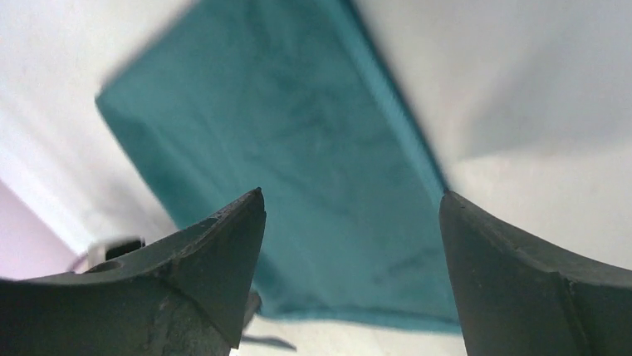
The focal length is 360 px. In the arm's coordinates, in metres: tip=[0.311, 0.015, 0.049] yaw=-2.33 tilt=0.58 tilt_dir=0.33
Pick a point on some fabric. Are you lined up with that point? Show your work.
Fabric: pixel (255, 102)
Where the gripper would land: (387, 155)
Gap right in the picture ≈ -0.080 m
Gap up in the picture ≈ 0.008 m
Picture right, in the arm's axes = (cos(yaw), sin(yaw)) = (cos(-2.33), sin(-2.33)) = (-0.688, -0.725)
Picture up, in the arm's axes = (-sin(yaw), cos(yaw)) = (0.725, -0.688)
Move = gap right × picture right + gap up × picture up = -0.080 × (-0.688, -0.725) + 0.008 × (0.725, -0.688) = (0.061, 0.052) m
Goal = tip + move = (0.311, 0.015) + (0.061, 0.052) = (0.372, 0.067) m
Distance to move = √(0.061² + 0.052²) = 0.080 m
Lined up (within 0.02 m)? 0.080 ≥ 0.02, so no
